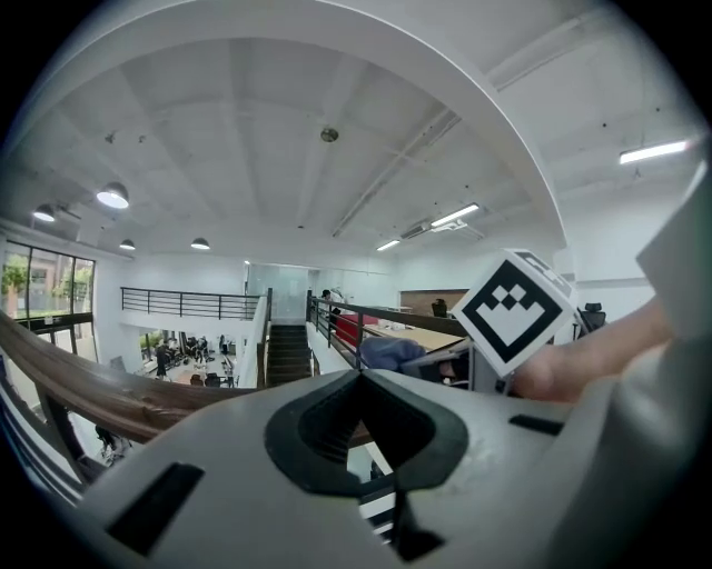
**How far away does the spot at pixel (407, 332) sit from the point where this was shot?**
1.97 meters

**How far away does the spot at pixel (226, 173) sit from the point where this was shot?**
2.90 meters

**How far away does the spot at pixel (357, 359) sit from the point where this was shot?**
1.93 meters

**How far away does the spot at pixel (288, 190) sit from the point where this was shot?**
3.94 meters

